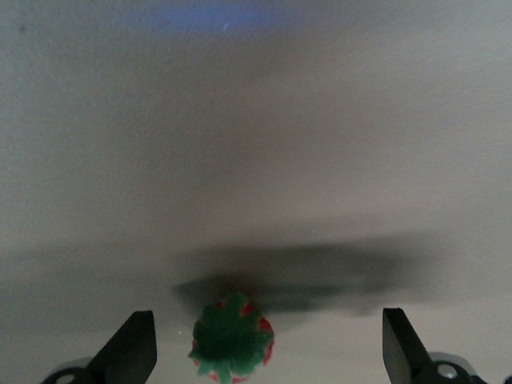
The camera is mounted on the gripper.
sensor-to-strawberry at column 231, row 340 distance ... 0.146 meters
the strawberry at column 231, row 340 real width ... 0.031 meters
